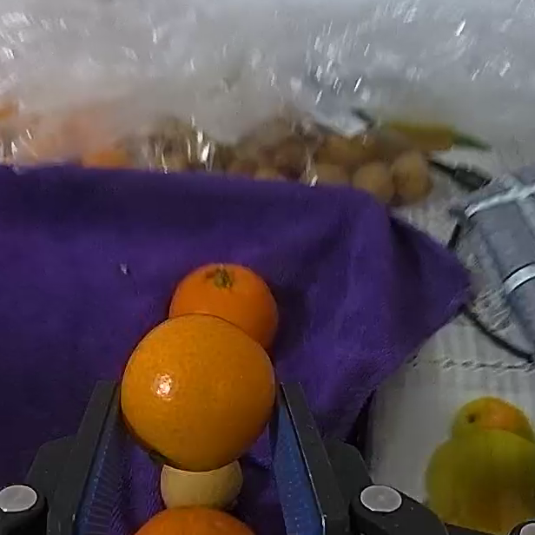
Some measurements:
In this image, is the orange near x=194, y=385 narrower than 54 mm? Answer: Yes.
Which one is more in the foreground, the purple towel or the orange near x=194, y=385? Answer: The orange.
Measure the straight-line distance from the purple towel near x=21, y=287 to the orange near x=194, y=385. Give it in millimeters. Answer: 178 mm.
